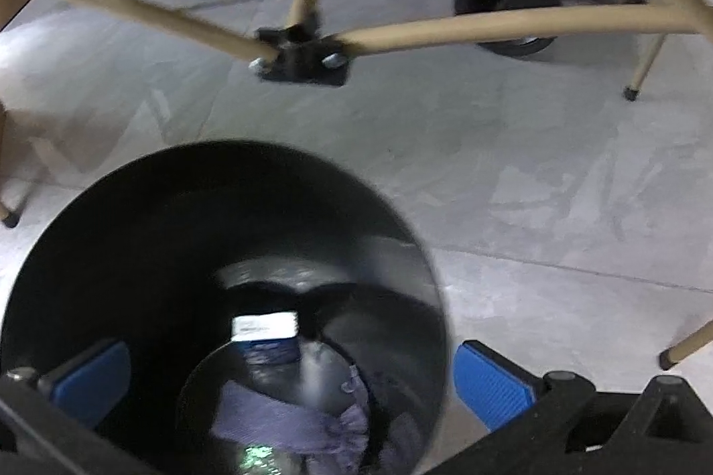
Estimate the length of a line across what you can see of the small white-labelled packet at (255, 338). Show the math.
Physical size ≈ 5.7 cm
Endpoints: (231, 340), (297, 336)
Size in pixels = √((297 - 231)² + (340 - 336)²) = 66 px
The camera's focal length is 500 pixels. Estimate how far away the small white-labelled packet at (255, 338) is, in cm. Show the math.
Distance = focal length · physical size / size in pixels = 500 · 5.7 / 66 = 43.2 cm
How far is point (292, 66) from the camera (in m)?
0.25
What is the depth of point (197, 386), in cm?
46.9
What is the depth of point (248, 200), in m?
0.30
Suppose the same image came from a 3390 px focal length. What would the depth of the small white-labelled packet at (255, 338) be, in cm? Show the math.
Distance = focal length · physical size / size in pixels = 3390 · 5.7 / 66 = 292.8 cm
